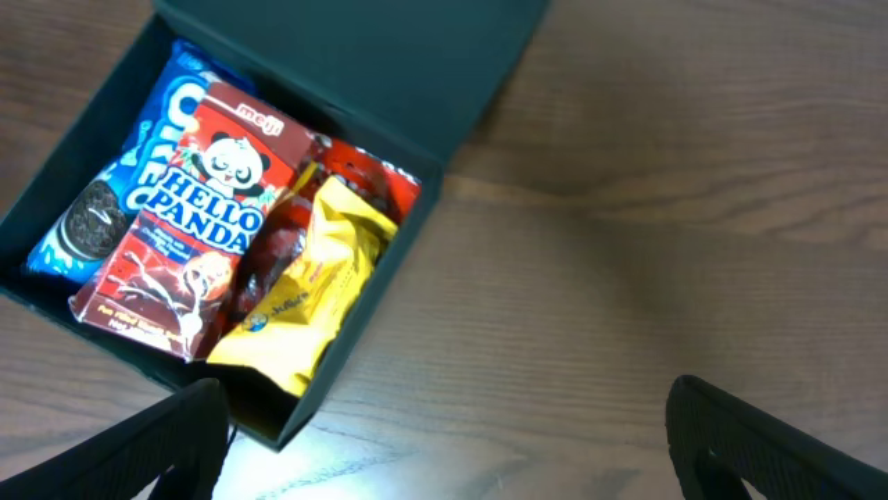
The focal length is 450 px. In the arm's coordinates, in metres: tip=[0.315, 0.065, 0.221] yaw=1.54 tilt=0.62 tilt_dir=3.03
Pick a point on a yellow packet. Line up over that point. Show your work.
Yellow packet: pixel (275, 342)
Where the gripper would land: (423, 356)
Gap right in the image ~ -0.081 m
Gap up in the image ~ 0.011 m
Image right, in the arm's axes = (cos(yaw), sin(yaw)) = (cos(1.54), sin(1.54)) = (0.031, 1.000)
Image up, in the arm's axes = (-sin(yaw), cos(yaw)) = (-1.000, 0.031)
Move = gap right * image right + gap up * image up = -0.081 * (0.031, 1.000) + 0.011 * (-1.000, 0.031) = (-0.014, -0.081) m
Goal = tip + move = (0.315, 0.065) + (-0.014, -0.081) = (0.301, -0.016) m
Length of the move = sqrt((-0.014)**2 + (-0.081)**2) = 0.082 m
Already lined up (within 0.02 m)? 0.082 >= 0.02, so no
